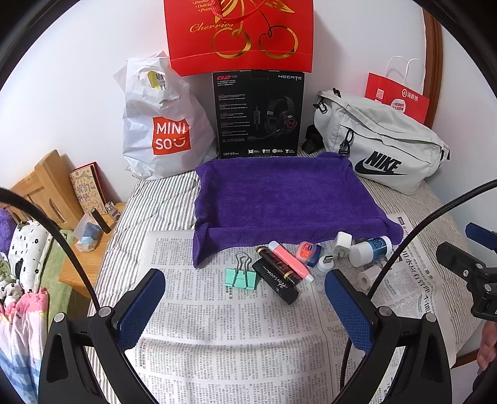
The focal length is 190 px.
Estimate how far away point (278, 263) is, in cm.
26.0
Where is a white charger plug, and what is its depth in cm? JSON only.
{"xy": [342, 244], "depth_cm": 26.5}
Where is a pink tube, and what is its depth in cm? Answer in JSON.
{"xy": [289, 260], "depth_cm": 26.9}
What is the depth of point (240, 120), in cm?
41.7
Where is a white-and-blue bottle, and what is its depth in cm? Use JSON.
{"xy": [368, 249], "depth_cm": 24.5}
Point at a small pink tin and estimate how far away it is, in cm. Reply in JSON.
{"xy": [309, 249], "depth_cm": 26.9}
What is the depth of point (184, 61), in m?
0.298
